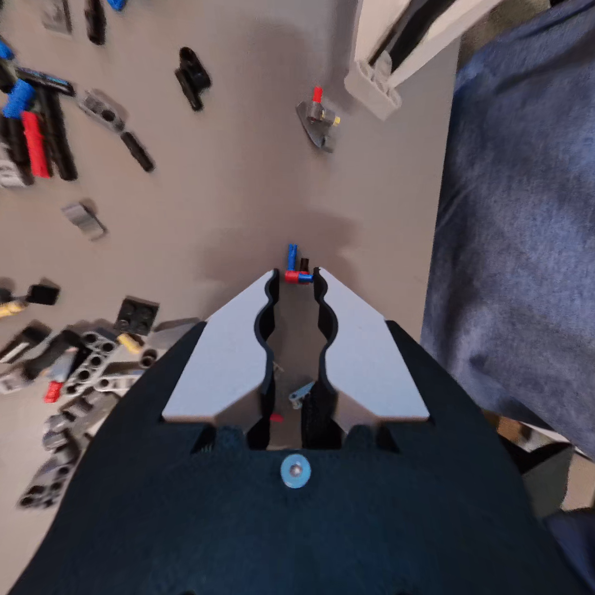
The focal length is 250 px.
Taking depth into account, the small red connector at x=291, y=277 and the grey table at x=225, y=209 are 52 millimetres apart.
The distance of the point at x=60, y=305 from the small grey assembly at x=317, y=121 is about 165 millimetres.
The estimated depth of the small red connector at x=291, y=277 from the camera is 144 millimetres.
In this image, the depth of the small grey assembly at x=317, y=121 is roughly 146 millimetres.
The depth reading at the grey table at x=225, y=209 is 138 millimetres.
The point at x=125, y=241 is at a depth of 122 millimetres.
